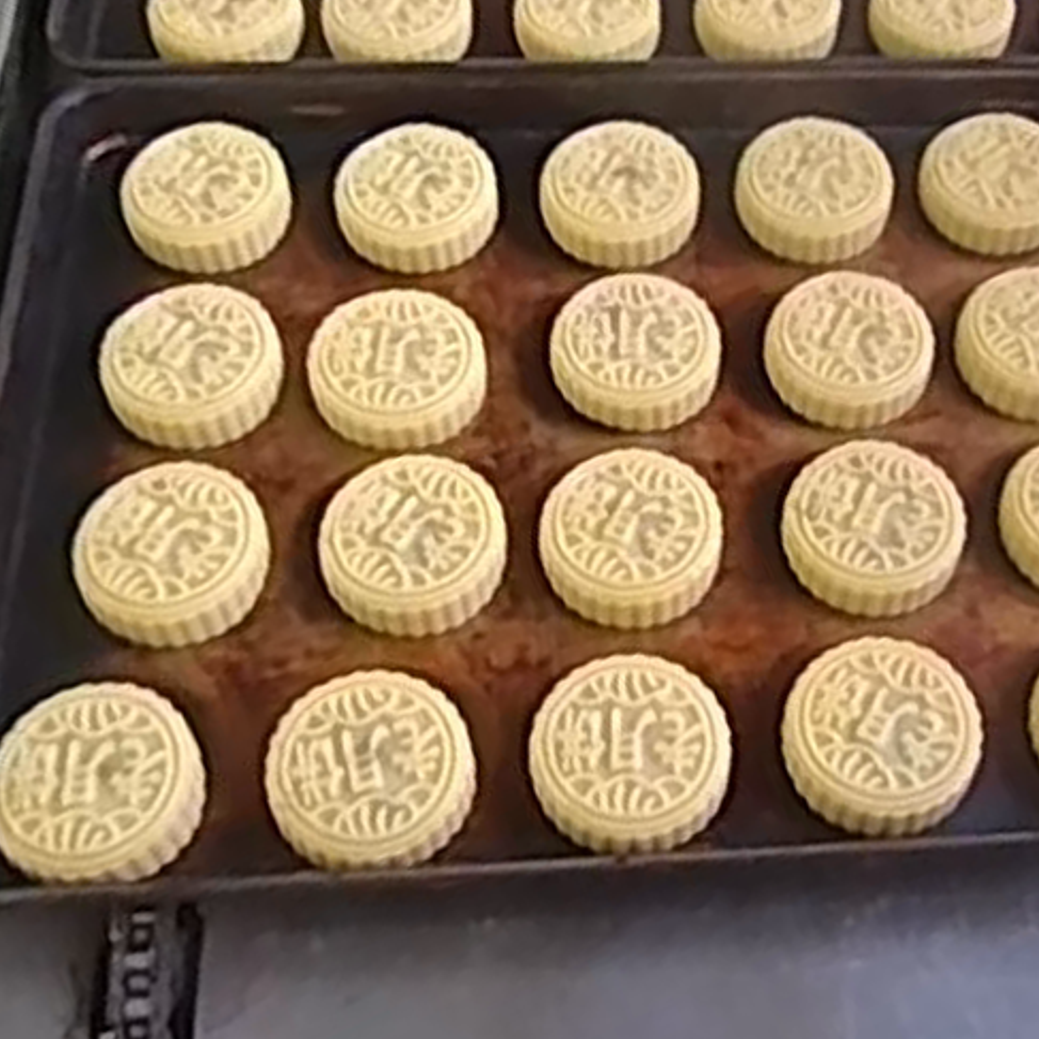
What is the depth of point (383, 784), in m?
0.569
